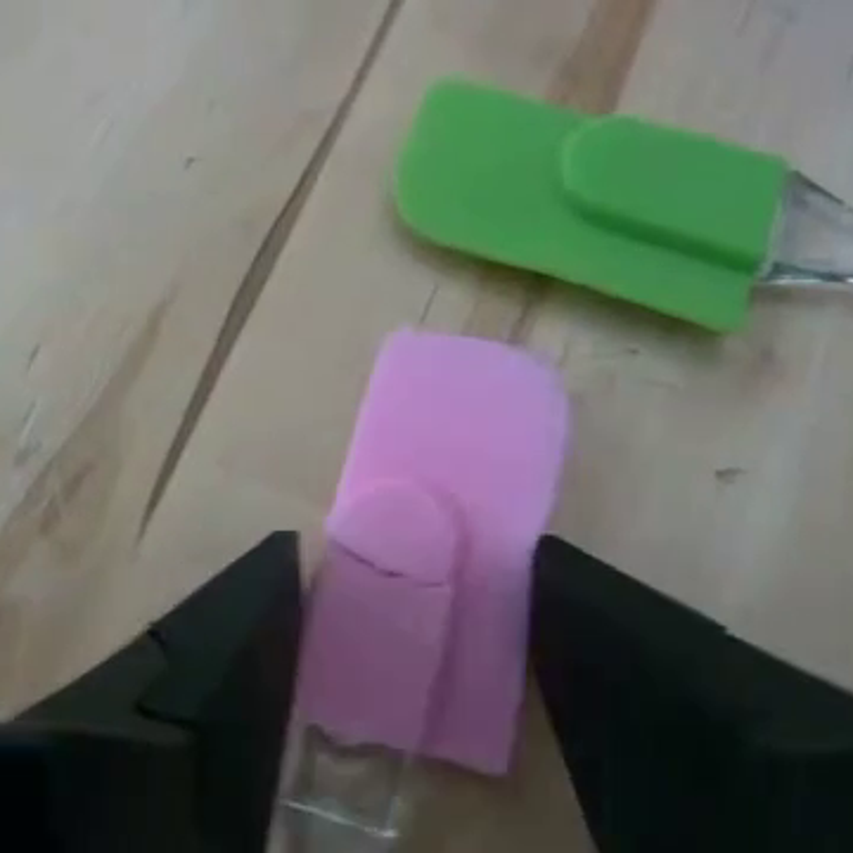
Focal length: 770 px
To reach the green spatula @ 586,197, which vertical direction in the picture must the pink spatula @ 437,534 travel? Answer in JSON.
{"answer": "up"}

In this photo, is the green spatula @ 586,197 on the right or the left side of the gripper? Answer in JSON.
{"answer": "right"}

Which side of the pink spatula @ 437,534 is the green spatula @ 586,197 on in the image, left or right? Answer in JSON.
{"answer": "right"}

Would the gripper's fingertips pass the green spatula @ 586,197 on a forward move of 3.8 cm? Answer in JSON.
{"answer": true}

